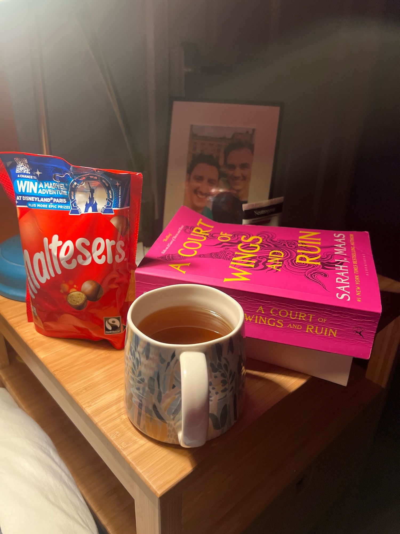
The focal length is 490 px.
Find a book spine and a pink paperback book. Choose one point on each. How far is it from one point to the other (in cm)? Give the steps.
Book spine: at (291, 318), depth ≈ 38.1 cm
Pink paperback book: at (275, 278), depth ≈ 39.9 cm
Offset in the image plane ≈ 3.2 cm
Depth offset = 39.9 - 38.1 = 1.8 cm
Total distance = √(offset in the image plane² + depth offset²) = √(3.2² + 1.8²) = 3.7 cm
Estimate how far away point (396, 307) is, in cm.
47.9
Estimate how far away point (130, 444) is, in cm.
35.5
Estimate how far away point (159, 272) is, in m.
0.41
